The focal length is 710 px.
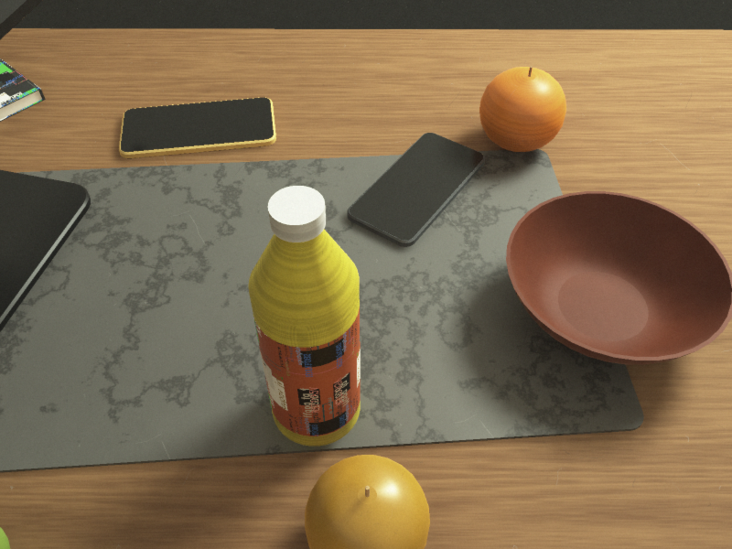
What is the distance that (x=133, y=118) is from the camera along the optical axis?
749 mm

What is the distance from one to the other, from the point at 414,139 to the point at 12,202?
39.4cm

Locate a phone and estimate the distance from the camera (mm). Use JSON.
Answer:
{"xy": [197, 127], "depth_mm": 739}

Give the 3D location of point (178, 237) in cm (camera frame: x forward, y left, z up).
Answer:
(64.4, 17.0, 3.4)

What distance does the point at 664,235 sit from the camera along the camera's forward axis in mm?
600

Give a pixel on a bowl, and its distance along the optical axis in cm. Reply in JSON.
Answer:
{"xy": [619, 277], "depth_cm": 60.9}

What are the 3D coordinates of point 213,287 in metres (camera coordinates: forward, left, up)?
(0.606, 0.130, -0.011)

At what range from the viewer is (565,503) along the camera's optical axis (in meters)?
0.486

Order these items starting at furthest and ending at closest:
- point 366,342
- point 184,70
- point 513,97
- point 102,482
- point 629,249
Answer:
point 184,70 > point 513,97 > point 629,249 > point 366,342 > point 102,482

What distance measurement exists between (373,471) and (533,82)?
0.415 metres

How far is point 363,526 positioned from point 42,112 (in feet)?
1.956

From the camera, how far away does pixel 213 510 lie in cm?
48.3

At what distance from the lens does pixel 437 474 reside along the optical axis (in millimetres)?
500

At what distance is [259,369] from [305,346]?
0.149 m

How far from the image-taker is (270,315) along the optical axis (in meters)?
0.403

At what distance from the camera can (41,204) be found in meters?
0.657

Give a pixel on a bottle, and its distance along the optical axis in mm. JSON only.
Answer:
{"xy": [307, 321], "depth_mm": 400}

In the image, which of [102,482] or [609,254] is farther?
[609,254]

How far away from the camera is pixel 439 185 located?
2.226ft

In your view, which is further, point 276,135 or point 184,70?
point 184,70
